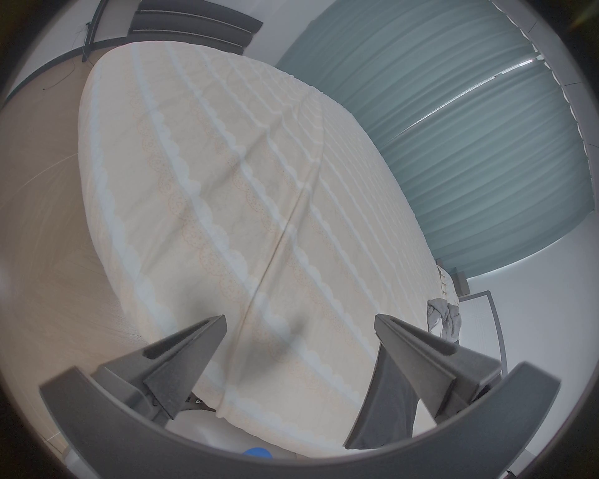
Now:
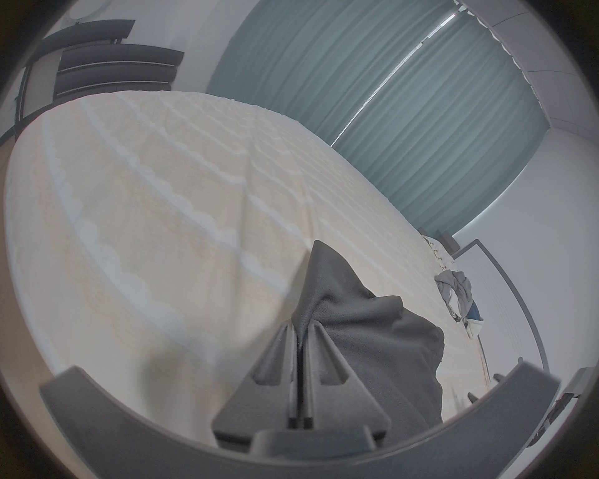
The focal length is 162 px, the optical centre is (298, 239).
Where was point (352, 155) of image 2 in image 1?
[396, 163]
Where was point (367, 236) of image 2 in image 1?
[364, 216]
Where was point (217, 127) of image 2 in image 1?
[266, 91]
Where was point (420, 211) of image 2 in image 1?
[444, 241]
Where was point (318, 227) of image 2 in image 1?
[313, 180]
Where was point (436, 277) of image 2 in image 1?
[430, 301]
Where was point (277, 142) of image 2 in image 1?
[315, 119]
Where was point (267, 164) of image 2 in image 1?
[295, 128]
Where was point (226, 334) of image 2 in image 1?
[208, 191]
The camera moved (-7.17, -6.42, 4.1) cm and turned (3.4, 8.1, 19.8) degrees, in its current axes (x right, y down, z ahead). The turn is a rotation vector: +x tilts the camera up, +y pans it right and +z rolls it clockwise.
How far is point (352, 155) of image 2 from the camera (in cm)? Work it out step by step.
Match in image 1: (396, 163)
Lens distortion: too large to triangulate
Depth by eye ≈ 141.4 cm
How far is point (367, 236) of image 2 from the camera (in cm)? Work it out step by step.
Match in image 1: (364, 216)
Lens distortion: small
Corrected for the turn = (364, 216) rotated by (-3.4, -8.1, -19.8) degrees = (329, 210)
Parallax in x = 329 − 367 = -38 px
Pixels from centre = 329 − 298 = 31 px
Depth = (focal length × move right − pixels from centre × move ahead) / parallax = (162 × (-7.17) − 31 × 4.1) / (-38) = (-1161.54 − 127.1) / (-38) = -1288.64 / (-38) = 33.9 cm
